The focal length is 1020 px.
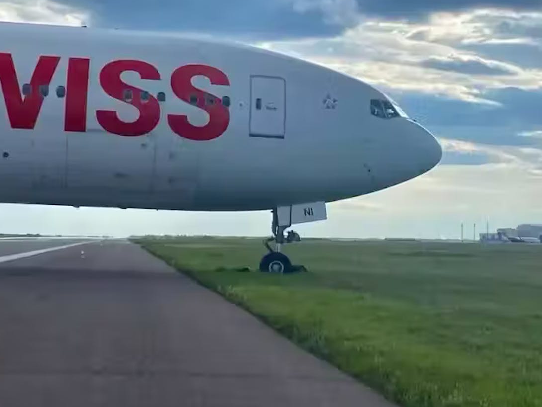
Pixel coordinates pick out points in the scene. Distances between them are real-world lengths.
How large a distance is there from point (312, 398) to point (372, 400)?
1.88 feet

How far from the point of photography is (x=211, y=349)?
11978 mm

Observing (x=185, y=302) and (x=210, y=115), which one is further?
(x=210, y=115)

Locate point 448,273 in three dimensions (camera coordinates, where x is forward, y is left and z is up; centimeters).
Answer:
(3245, -570, -224)

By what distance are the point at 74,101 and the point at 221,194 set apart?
4738mm

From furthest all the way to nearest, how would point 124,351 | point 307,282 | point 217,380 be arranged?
point 307,282
point 124,351
point 217,380

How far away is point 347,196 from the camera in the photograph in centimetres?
2891

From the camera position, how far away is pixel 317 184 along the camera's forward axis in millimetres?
28080

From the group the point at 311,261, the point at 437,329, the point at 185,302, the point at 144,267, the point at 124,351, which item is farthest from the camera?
the point at 311,261

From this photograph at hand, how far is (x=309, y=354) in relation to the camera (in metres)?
12.1

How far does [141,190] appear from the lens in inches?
1059

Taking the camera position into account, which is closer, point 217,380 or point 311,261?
point 217,380

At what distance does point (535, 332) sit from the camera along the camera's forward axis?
1475cm

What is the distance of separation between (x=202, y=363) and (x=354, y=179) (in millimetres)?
17949

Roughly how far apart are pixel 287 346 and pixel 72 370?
3.41 m

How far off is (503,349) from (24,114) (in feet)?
52.6

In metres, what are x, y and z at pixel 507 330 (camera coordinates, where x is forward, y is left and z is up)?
(14.70, -3.43, -1.85)

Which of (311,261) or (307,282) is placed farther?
(311,261)

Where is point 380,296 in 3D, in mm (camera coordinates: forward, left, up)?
(20613, -2231, -1884)

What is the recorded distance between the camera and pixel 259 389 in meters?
9.40

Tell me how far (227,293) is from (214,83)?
7.99 m

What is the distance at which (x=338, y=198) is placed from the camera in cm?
2884

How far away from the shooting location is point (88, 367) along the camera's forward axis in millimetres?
10238
